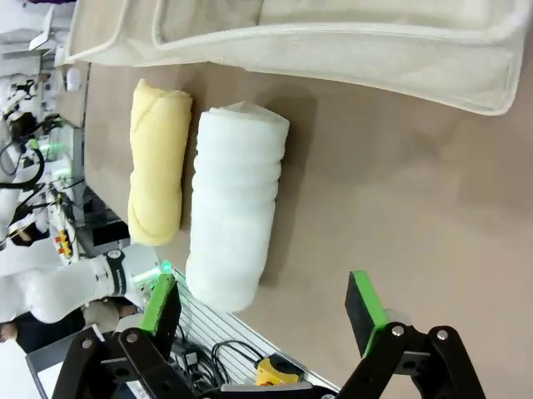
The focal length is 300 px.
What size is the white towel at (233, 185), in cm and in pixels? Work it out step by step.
Physical span ≈ 22.1 cm
Endpoints: (213, 308), (247, 102)
Apparent span = √((247 − 213)² + (308 − 102)²) = 209 px
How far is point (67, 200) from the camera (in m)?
1.580
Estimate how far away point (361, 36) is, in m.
0.113
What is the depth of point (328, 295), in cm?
29.2
